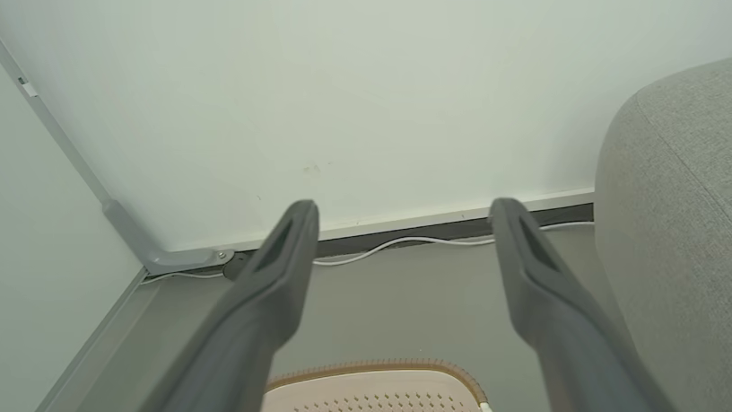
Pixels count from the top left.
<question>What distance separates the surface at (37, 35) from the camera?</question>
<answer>Around 0.665 metres</answer>
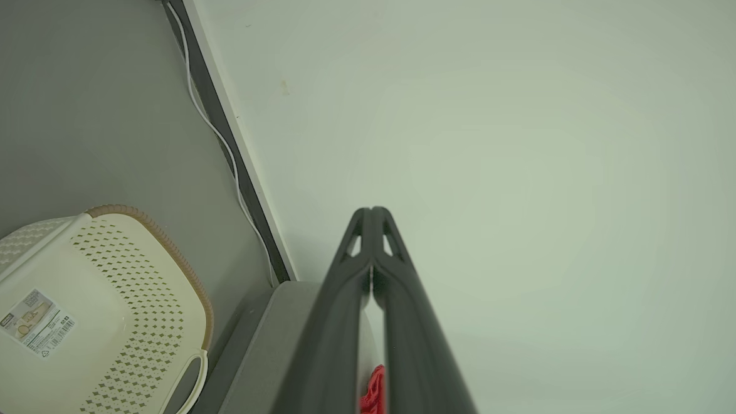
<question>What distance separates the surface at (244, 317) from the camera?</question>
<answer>Around 0.683 metres</answer>
